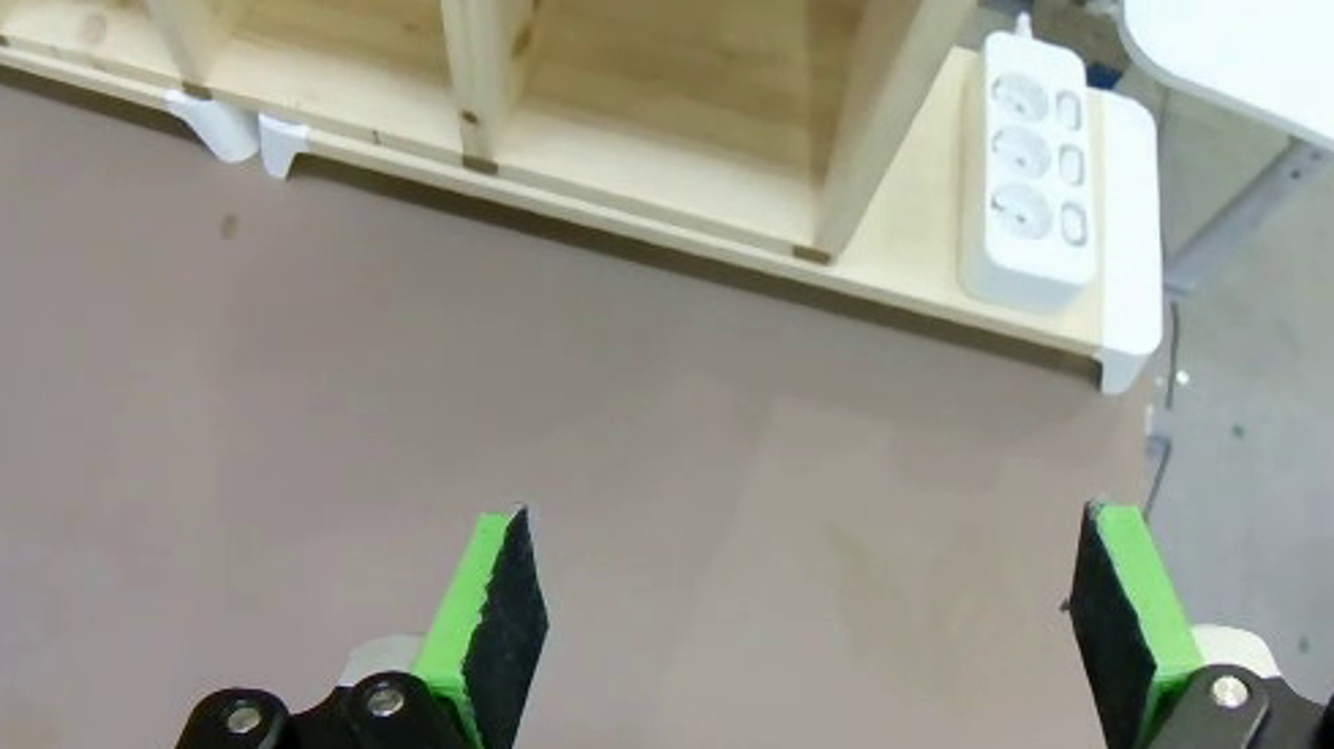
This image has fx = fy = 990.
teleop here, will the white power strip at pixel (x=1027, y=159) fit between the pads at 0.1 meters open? Yes.
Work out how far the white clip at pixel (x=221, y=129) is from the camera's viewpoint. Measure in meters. 0.536 meters.
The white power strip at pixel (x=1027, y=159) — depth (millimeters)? 563 millimeters.
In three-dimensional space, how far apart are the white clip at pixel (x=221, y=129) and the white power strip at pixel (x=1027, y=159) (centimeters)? 49.0 centimeters.
